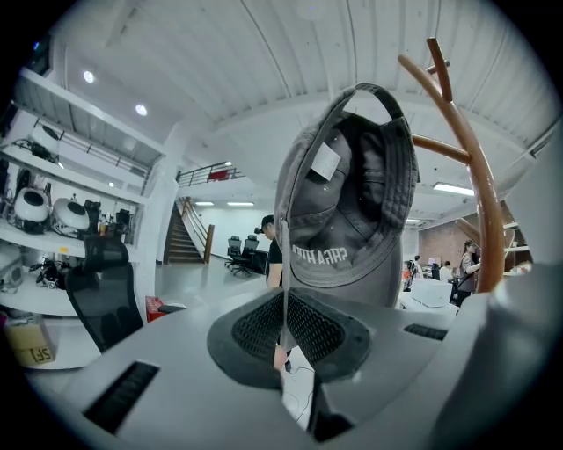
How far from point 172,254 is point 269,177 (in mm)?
3407

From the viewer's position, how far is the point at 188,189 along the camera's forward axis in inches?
189.12

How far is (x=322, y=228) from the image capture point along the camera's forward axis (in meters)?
0.145

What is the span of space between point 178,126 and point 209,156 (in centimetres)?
309.2

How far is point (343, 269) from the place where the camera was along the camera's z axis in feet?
0.455

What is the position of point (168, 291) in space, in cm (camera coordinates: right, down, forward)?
(-200.5, 117.6, 174.3)

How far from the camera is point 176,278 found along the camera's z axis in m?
2.312

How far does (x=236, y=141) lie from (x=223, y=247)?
4.006 m

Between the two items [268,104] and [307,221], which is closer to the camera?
[307,221]

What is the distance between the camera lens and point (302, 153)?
10.7cm

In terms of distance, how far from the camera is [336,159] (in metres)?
0.135

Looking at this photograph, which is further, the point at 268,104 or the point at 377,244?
the point at 268,104

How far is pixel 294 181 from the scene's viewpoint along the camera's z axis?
11.0 centimetres

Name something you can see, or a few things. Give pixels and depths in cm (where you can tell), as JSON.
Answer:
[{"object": "stand", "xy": [480, 202]}, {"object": "grey cap", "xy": [347, 219], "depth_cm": 15.1}]

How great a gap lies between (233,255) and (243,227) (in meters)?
1.105

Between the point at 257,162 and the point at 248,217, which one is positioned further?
the point at 248,217

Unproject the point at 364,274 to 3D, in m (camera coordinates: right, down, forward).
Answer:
(0.094, 0.058, 0.134)

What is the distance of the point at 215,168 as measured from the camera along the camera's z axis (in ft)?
15.052
